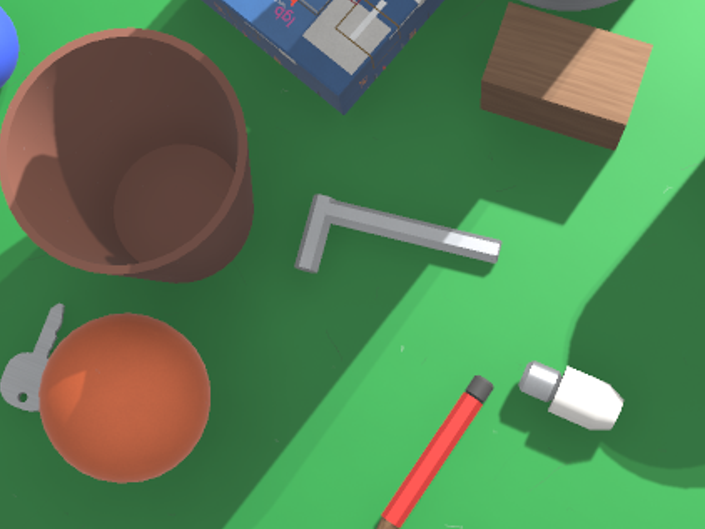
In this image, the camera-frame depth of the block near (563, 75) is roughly 481 mm.
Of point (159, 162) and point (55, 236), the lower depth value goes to point (55, 236).
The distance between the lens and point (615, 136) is 493 mm.
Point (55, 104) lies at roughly 456 mm from the camera.
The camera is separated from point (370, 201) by 515 mm.
